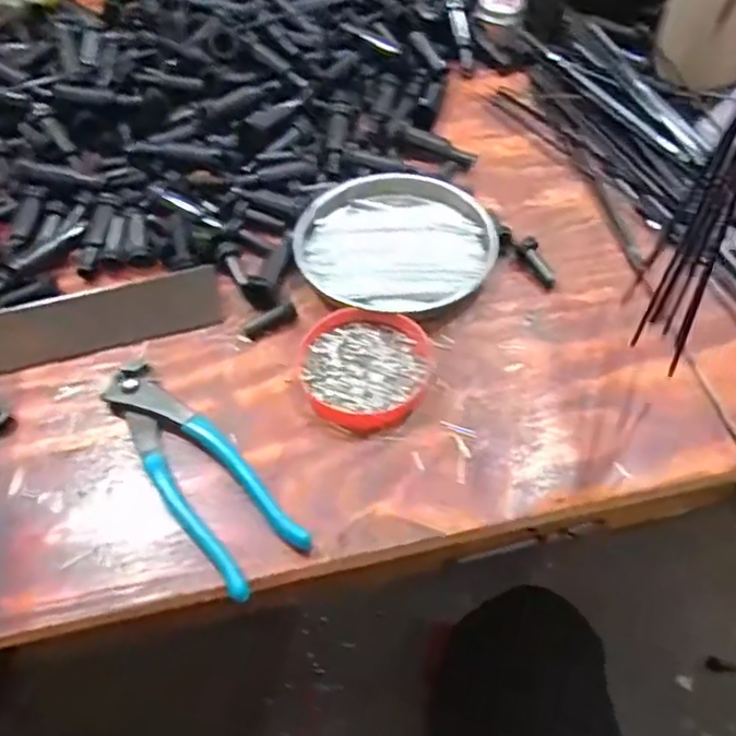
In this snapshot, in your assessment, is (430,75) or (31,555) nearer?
(31,555)

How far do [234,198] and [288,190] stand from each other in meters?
0.04

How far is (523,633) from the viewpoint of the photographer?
57.9 centimetres

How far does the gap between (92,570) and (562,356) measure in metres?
0.30

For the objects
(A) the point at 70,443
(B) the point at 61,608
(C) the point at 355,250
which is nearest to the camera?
(B) the point at 61,608

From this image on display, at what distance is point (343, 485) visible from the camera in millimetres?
393

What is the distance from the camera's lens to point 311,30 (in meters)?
0.64

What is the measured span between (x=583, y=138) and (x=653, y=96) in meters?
0.07

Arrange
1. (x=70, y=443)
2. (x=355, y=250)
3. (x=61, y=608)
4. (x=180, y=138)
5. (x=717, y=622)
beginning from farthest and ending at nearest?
(x=717, y=622), (x=180, y=138), (x=355, y=250), (x=70, y=443), (x=61, y=608)

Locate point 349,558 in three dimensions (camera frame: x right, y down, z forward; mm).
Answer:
(-10, 102, 374)

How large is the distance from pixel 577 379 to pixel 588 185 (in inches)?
7.26

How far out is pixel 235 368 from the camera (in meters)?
0.45

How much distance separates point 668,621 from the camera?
108.3 cm

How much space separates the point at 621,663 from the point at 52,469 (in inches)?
39.25

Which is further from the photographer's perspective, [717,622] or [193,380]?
[717,622]

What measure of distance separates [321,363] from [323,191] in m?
0.15

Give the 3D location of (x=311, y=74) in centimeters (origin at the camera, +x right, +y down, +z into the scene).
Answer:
(-4.7, -24.7, 59.2)

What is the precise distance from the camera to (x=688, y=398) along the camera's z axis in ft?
1.39

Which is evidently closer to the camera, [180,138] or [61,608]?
[61,608]

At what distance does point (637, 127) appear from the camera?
0.56 metres

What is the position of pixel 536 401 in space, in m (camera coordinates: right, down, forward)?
(0.102, 0.020, 0.425)

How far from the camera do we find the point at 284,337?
464 mm

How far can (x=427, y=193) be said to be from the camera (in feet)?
1.71
